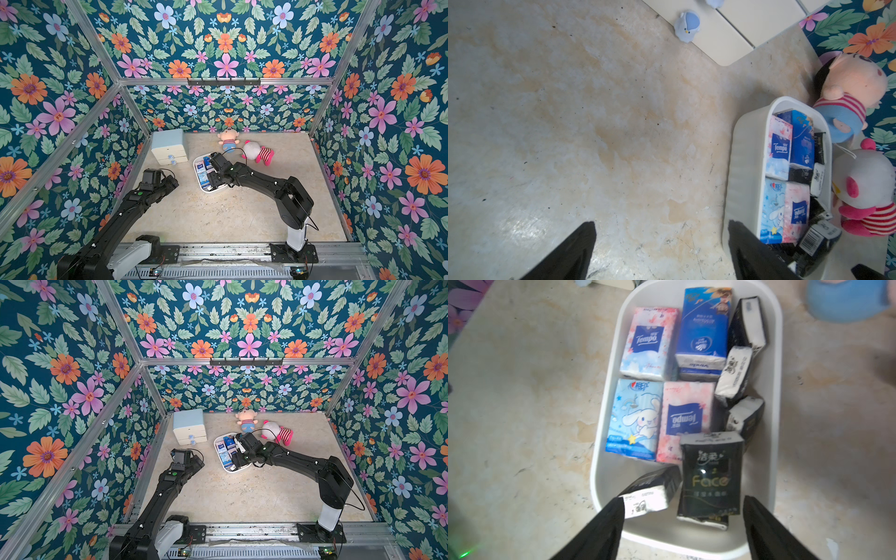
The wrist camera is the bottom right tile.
Lining up with the pocket tissues seen at x=688, y=416 — what's the left/right and up/down move for the gripper? (in inches) Answer in JSON. Positive means right and up. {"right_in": 0.4, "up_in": 1.0}
Going 6 inches along the direction the fingers point: short of the pocket tissues seen at x=688, y=416 still? Answer in JSON. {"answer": false}
Quick check: fingertips to the black packet seen at x=710, y=475, along the approach axis, how far? (in inches) Answer in JSON. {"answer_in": 0.9}
